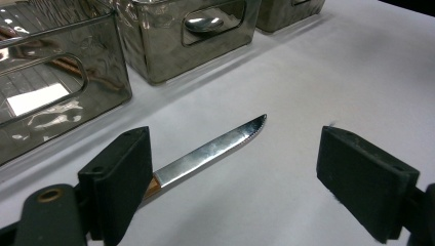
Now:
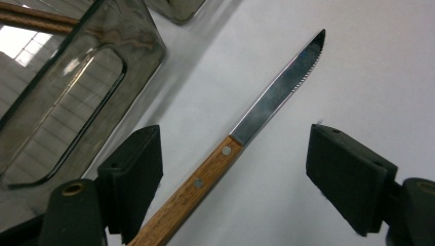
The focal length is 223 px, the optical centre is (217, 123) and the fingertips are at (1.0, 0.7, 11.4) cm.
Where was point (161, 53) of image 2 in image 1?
[126, 98]
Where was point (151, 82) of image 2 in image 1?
[106, 116]
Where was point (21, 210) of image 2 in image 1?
out of view
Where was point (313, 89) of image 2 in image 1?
[246, 156]
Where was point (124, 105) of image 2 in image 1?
[70, 123]
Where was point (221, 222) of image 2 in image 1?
out of view
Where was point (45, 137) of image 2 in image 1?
out of view
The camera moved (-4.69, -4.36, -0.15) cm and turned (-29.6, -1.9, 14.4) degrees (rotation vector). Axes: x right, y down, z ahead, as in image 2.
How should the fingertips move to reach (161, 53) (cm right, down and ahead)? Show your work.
In image 1: (126, 98)
Lens distortion: small
Without the rotation = (126, 98) rotated by (29.6, 1.9, -14.4) degrees = (98, -6)
Parallax in x = 98 - 161 = -63 px
Pixels from centre = 98 - 217 = -119 px
Depth = (focal length * move right - pixels from centre * move ahead) / parallax = (223 * (-4.69) - (-119) * (-0.15)) / (-63) = (-1045.87 - 17.85) / (-63) = -1063.72 / (-63) = 16.9 cm
Right of the camera = (x - centre x) * depth / focal length = (161 - 217) * 16.9 / 223 = -4.2 cm
Down from the camera = (y - centre y) * depth / focal length = (53 - 123) * 16.9 / 223 = -5.3 cm
Offset = (right, down, depth) - fingertips = (-4.2, -5.3, 16.9) - (1.0, 0.7, 11.4) = (-5.2, -6.0, 5.5) cm
Between the fingers? no
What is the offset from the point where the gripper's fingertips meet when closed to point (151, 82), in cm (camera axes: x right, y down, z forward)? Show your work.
In image 1: (106, 116)
Lens distortion: small
Without the rotation = (106, 116) rotated by (29.6, 1.9, -14.4) degrees = (88, 23)
Parallax in x = 88 - 151 = -63 px
Pixels from centre = 88 - 217 = -129 px
Depth = (focal length * move right - pixels from centre * move ahead) / parallax = (223 * (-4.69) - (-129) * (-0.15)) / (-63) = (-1045.87 - 19.35) / (-63) = -1065.22 / (-63) = 16.9 cm
Right of the camera = (x - centre x) * depth / focal length = (151 - 217) * 16.9 / 223 = -5.0 cm
Down from the camera = (y - centre y) * depth / focal length = (82 - 123) * 16.9 / 223 = -3.1 cm
Offset = (right, down, depth) - fingertips = (-5.0, -3.1, 16.9) - (1.0, 0.7, 11.4) = (-6.0, -3.8, 5.5) cm
Between the fingers? no
